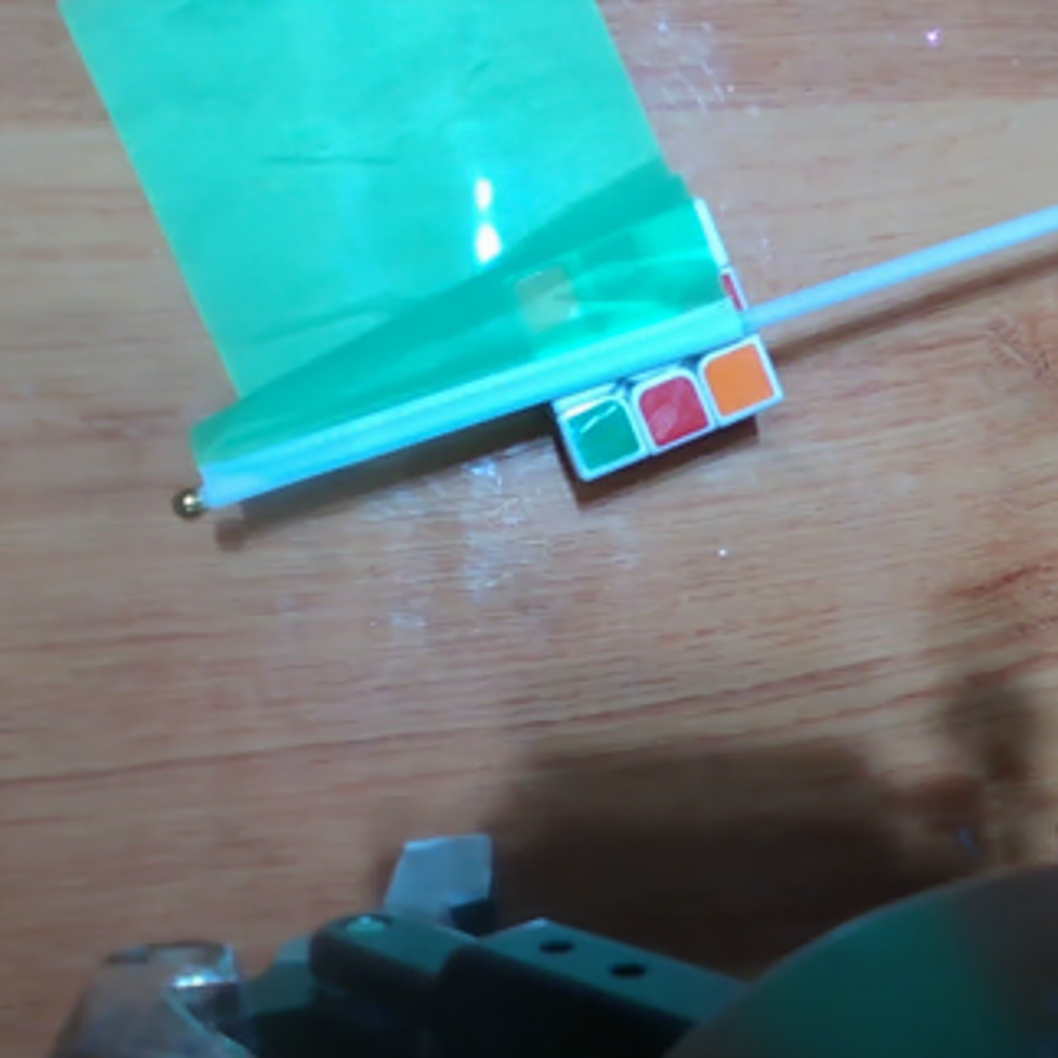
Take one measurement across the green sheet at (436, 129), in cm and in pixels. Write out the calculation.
Real size ≈ 13.9 cm
Endpoints: (157, 214), (624, 73)
Size in the image = √((624 - 157)² + (214 - 73)²) = 488 px
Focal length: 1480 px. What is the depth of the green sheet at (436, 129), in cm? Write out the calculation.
Depth = focal length · real size / size in the image = 1480 · 13.9 / 488 = 42.2 cm
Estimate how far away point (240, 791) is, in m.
0.425
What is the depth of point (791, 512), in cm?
42.6
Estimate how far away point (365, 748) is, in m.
0.426
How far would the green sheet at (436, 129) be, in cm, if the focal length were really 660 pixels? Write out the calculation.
Depth = focal length · real size / size in the image = 660 · 13.9 / 488 = 18.8 cm
